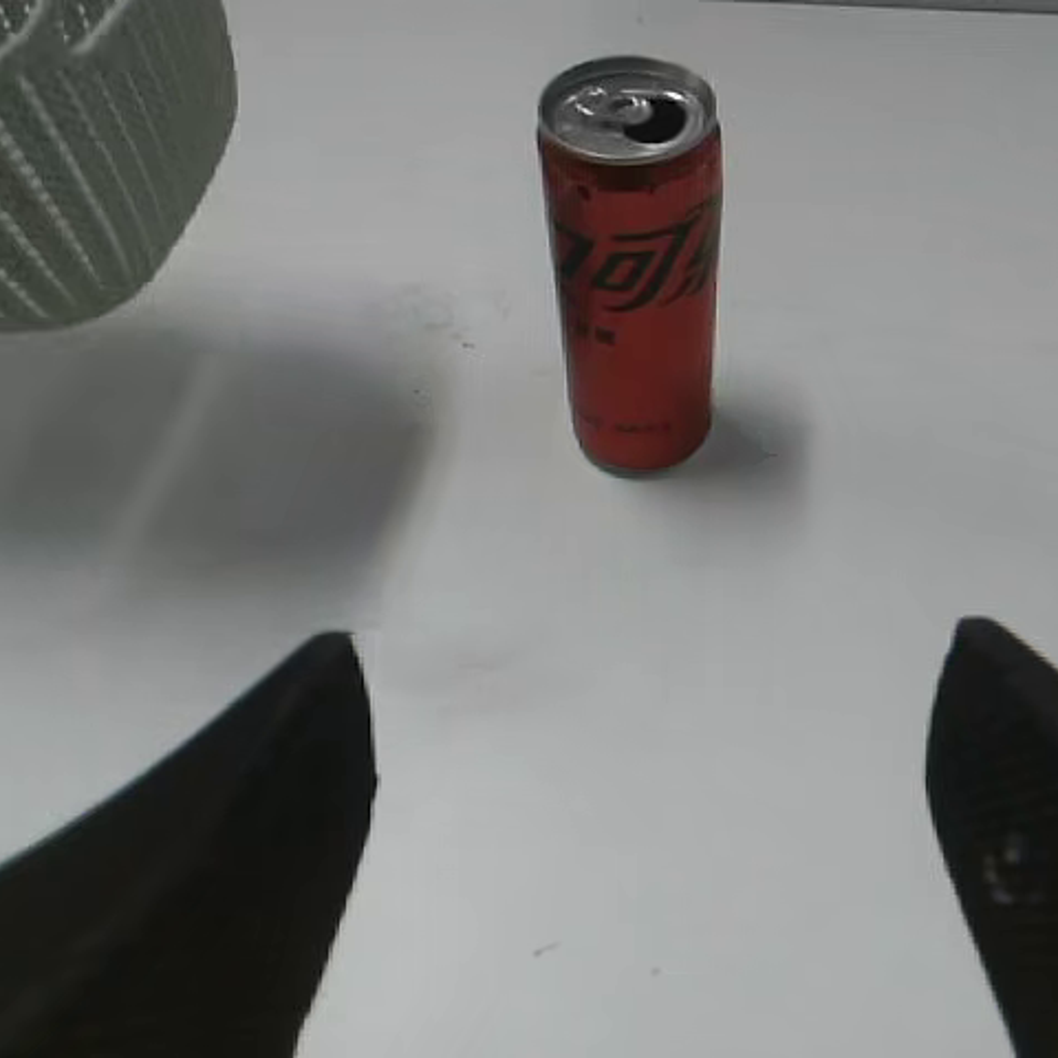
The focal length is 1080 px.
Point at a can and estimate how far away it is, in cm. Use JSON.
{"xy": [631, 263], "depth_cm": 32.5}
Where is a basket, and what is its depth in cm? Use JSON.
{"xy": [80, 155], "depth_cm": 27.6}
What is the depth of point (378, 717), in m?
0.345
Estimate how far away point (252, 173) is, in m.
0.528
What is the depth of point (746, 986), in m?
0.294
